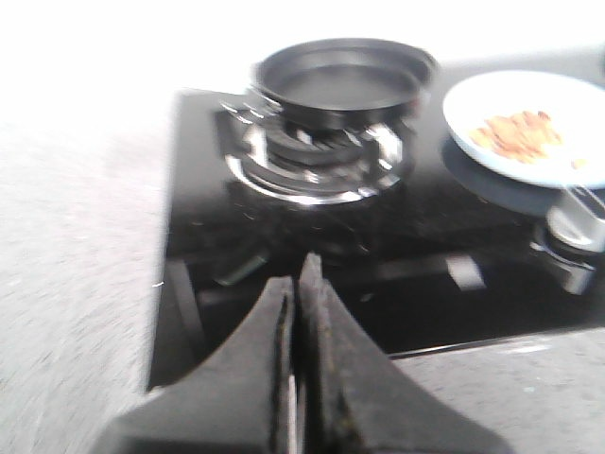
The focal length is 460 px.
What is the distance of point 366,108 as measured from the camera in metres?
0.357

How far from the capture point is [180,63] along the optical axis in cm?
66.5

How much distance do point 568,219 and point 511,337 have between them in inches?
4.17

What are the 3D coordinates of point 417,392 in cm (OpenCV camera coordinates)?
(1.7, 2.8, 7.1)

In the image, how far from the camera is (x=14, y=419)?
270mm

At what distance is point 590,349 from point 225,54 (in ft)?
1.878

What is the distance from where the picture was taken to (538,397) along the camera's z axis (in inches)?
10.50

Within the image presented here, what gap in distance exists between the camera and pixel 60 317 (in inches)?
12.88

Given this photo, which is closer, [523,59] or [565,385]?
[565,385]

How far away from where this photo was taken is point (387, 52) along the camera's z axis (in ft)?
1.485

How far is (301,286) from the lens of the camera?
0.425 feet

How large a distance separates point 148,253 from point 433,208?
238mm

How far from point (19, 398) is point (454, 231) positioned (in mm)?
320

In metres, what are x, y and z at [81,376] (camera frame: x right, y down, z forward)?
(-0.137, 0.106, 0.290)

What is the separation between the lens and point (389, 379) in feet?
0.243

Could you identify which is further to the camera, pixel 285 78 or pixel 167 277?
pixel 285 78

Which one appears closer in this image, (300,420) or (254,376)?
(254,376)
